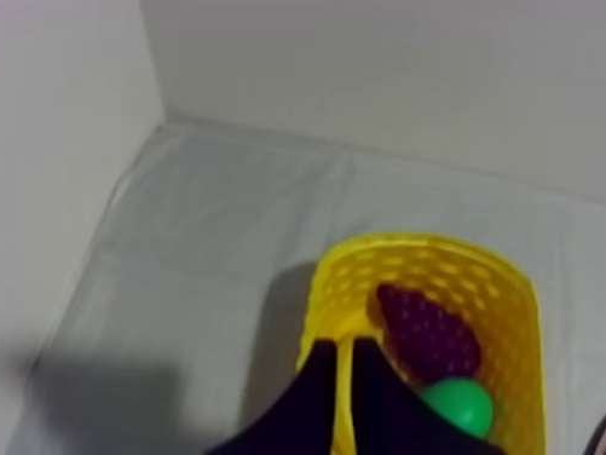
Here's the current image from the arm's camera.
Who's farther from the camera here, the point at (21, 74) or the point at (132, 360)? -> point at (132, 360)
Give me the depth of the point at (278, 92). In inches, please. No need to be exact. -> 22
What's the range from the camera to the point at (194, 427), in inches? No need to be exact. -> 16
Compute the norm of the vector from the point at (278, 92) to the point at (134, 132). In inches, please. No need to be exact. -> 7
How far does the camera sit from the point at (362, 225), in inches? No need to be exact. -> 21
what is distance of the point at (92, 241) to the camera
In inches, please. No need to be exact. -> 20
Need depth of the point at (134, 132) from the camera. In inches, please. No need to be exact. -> 22
